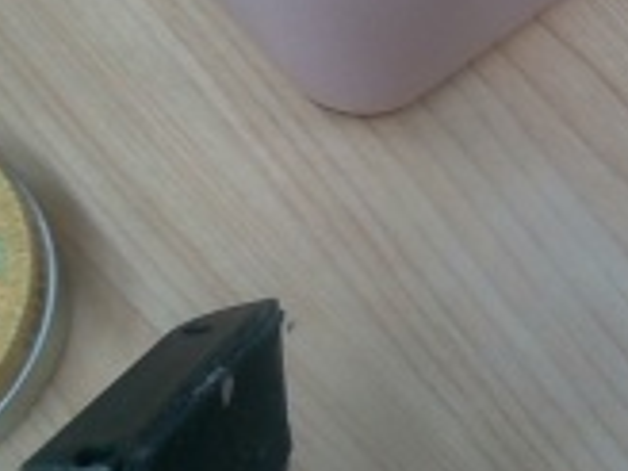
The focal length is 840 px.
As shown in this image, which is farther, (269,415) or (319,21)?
(319,21)

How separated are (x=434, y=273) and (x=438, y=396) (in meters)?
0.027

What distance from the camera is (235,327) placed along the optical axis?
0.305 ft

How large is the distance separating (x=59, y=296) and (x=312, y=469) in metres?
0.058

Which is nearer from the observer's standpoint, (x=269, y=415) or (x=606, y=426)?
(x=269, y=415)

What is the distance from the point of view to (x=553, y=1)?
19.6 cm

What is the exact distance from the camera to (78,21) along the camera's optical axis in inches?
8.07

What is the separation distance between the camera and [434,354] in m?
0.173

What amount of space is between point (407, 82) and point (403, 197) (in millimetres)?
25

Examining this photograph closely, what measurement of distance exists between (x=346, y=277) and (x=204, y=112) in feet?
0.160

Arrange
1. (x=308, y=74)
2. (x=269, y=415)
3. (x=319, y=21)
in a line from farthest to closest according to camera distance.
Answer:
(x=308, y=74), (x=319, y=21), (x=269, y=415)

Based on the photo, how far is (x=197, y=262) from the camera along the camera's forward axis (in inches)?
7.22

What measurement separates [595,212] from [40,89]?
0.123 metres

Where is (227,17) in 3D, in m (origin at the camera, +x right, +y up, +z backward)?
(-0.018, 0.049, -0.204)

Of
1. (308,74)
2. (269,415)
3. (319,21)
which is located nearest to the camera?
(269,415)

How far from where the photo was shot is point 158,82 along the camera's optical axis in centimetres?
19.9

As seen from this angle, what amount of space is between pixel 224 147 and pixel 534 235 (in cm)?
7.0

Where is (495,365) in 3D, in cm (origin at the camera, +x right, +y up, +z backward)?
(3.8, -2.7, -17.2)

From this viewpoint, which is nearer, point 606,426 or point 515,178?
point 606,426

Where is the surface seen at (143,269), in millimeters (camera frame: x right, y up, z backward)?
(-34, -8, -183)

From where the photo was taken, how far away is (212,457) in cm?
8.1

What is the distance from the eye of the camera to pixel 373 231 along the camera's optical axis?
0.184 m

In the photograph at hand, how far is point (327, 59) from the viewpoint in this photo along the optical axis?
17.0 centimetres
